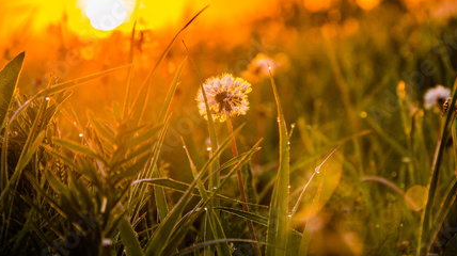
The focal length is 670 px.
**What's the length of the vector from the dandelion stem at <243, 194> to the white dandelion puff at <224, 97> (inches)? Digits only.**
2.9

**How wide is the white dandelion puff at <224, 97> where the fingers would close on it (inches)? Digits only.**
1.6

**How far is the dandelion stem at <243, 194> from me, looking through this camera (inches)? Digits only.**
17.5

